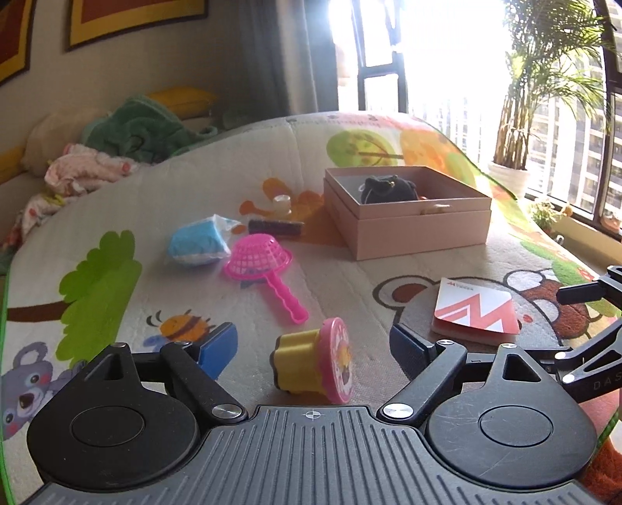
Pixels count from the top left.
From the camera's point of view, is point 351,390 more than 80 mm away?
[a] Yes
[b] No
a
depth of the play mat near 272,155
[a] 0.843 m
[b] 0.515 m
b
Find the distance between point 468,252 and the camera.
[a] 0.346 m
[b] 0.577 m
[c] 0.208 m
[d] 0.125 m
a
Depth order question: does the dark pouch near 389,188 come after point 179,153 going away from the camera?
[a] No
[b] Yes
a
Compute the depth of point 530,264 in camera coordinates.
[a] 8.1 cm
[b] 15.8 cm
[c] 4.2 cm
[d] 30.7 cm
d
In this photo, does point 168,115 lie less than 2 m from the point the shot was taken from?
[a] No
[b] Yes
b
